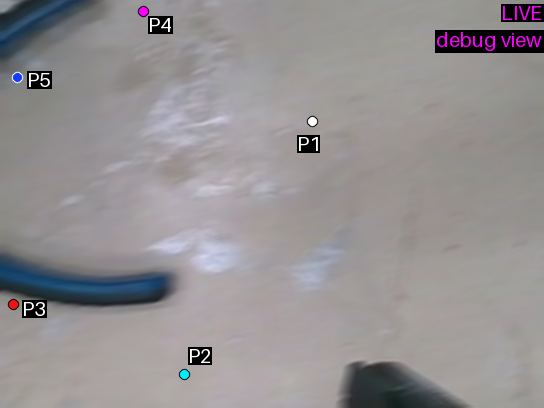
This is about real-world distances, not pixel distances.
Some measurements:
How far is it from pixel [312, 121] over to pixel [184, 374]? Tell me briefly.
Straight-line distance, pixel [312, 121] to pixel [184, 374]: 108 mm.

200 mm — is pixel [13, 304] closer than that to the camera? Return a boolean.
false

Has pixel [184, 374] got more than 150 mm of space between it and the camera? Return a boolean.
true

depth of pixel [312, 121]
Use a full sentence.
Looking through the camera, pixel [312, 121] is about 282 mm away.

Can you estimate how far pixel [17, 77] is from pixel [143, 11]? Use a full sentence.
distance from pixel [143, 11] to pixel [17, 77] is roughly 56 mm

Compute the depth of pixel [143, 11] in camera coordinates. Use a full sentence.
The scene depth at pixel [143, 11] is 287 mm.

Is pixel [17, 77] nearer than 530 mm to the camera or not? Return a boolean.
true

